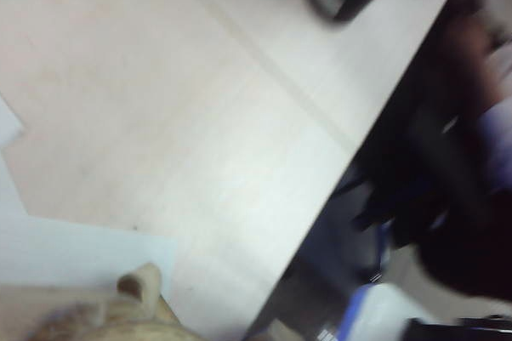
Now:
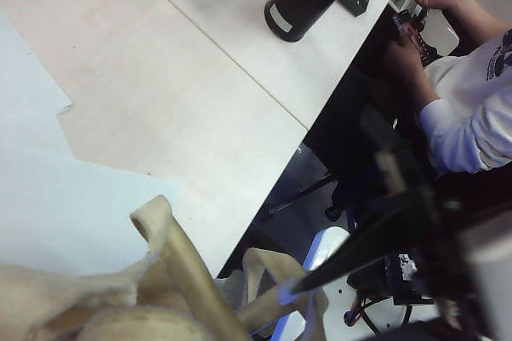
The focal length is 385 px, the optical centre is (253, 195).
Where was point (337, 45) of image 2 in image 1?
[396, 35]
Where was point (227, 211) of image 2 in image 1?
[243, 274]
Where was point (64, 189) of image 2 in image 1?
[7, 259]
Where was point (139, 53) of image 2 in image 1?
[127, 50]
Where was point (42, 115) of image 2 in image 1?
out of view
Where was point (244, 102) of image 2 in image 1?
[271, 117]
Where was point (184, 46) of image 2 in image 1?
[191, 39]
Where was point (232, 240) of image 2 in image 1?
[248, 315]
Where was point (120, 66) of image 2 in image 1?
[98, 71]
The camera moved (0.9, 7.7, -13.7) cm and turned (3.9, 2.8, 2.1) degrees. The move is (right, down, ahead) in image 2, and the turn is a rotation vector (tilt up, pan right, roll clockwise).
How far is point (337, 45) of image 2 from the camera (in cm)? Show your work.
In image 1: (396, 35)
Lens distortion: small
Corrected for the turn = (396, 35) rotated by (-3.9, -2.8, -2.1) degrees = (366, 63)
Parallax in x = 366 − 337 = 29 px
Pixels from centre = 366 − 253 = 113 px
Depth = (focal length × move right − pixels from centre × move ahead) ÷ parallax = (385 × 0.9 − 113 × (-13.7)) ÷ 29 = (346.5 − (-1548.1)) ÷ 29 = 1894.6 ÷ 29 = 65.3 cm
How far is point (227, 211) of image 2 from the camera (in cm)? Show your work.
In image 1: (243, 274)
Lens distortion: small
Corrected for the turn = (243, 274) rotated by (-3.9, -2.8, -2.1) degrees = (227, 303)
Parallax in y = 303 − 211 = 92 px
Pixels from centre = 303 − 195 = 108 px
Depth = (focal length × move down − pixels from centre × move ahead) ÷ parallax = (385 × 7.7 − 108 × (-13.7)) ÷ 92 = (2964.5 − (-1479.6)) ÷ 92 = 4444.1 ÷ 92 = 48.3 cm
